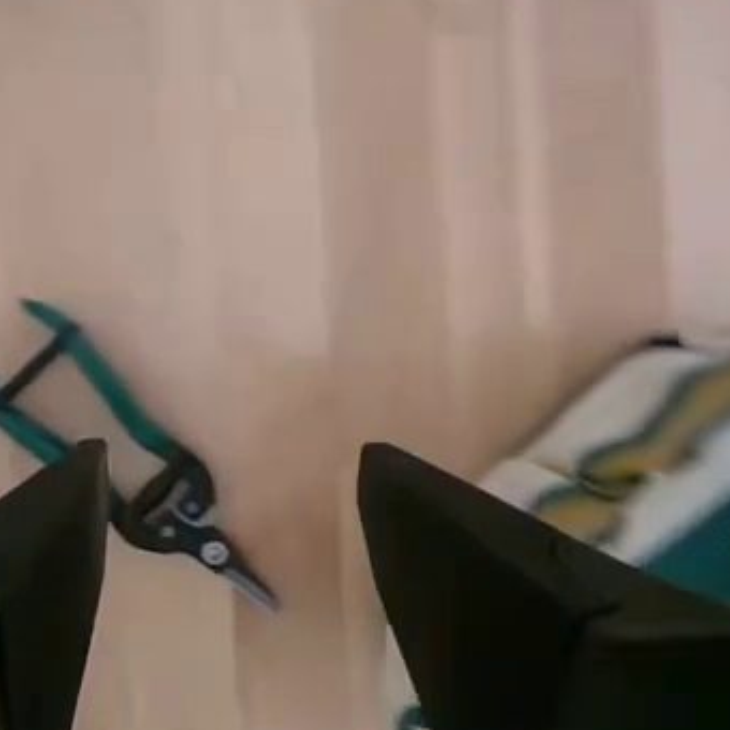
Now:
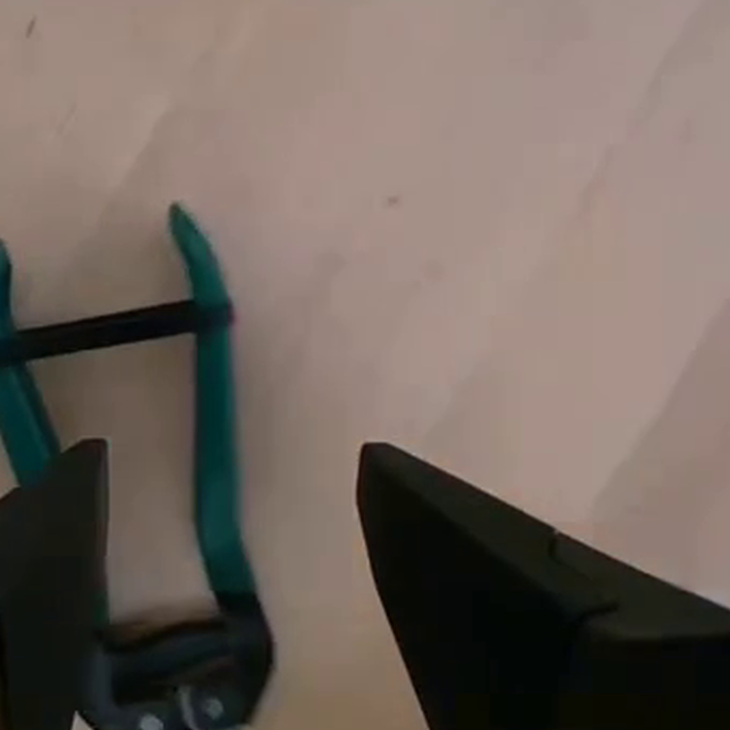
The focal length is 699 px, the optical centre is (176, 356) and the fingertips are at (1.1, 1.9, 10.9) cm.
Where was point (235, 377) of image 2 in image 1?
[101, 355]
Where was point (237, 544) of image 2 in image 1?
[161, 436]
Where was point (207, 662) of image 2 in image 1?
[175, 487]
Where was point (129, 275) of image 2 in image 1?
[24, 339]
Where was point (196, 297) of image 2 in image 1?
[56, 331]
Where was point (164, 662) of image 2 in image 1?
[154, 496]
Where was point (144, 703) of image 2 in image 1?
[152, 512]
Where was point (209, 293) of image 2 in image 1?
[60, 325]
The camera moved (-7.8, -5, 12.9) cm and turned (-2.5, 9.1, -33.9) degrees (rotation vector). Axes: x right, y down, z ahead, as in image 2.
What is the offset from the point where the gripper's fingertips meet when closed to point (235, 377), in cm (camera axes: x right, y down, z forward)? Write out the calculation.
Same point in image 1: (101, 355)
Lens distortion: small
Without the rotation = (101, 355) rotated by (2.5, -9.1, 33.9) degrees = (15, 250)
Shift in x = 15 − 235 = -220 px
Pixels from centre = 15 − 176 = -161 px
Depth = (focal length × move right − pixels from centre × move ahead) / shift = (699 × (-7.8) − (-161) × 12.9) / (-220) = (-5452.2 − (-2076.9)) / (-220) = -3375.3 / (-220) = 15.3 cm
Right of the camera = (x − centre x) × depth / focal length = (235 − 176) × 15.3 / 699 = 1.3 cm
Down from the camera = (y − centre y) × depth / focal length = (377 − 356) × 15.3 / 699 = 0.5 cm
Offset = (right, down, depth) − fingertips = (1.3, 0.5, 15.3) − (1.1, 1.9, 10.9) = (0.2, -1.4, 4.4) cm
Between the fingers? no
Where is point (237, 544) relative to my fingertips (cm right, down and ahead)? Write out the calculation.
Same point in image 1: (161, 436)
Lens distortion: small
Without the rotation = (161, 436) rotated by (2.5, -9.1, 33.9) degrees = (21, 354)
Shift in x = 21 − 237 = -216 px
Pixels from centre = 21 − 176 = -155 px
Depth = (focal length × move right − pixels from centre × move ahead) / shift = (699 × (-7.8) − (-155) × 12.9) / (-216) = (-5452.2 − (-1999.5)) / (-216) = -3452.7 / (-216) = 16.0 cm
Right of the camera = (x − centre x) × depth / focal length = (237 − 176) × 16.0 / 699 = 1.4 cm
Down from the camera = (y − centre y) × depth / focal length = (544 − 356) × 16.0 / 699 = 4.3 cm
Offset = (right, down, depth) − fingertips = (1.4, 4.3, 16.0) − (1.1, 1.9, 10.9) = (0.3, 2.4, 5.1) cm
Between the fingers? no
